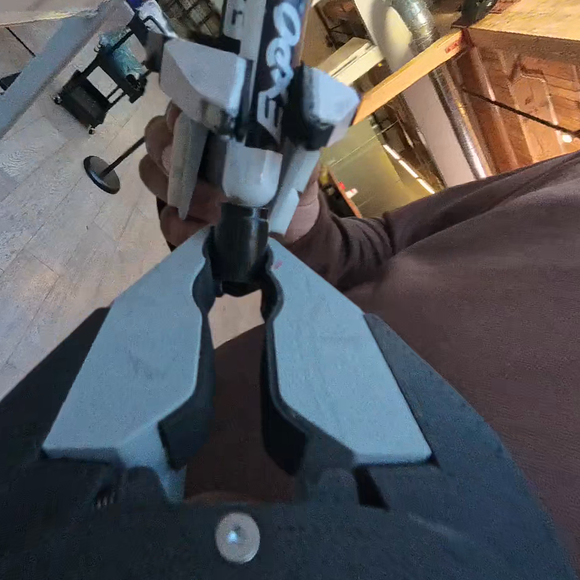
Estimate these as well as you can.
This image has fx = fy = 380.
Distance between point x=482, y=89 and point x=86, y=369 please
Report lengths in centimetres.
622.1
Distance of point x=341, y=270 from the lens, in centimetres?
36.8
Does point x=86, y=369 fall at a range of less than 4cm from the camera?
No.
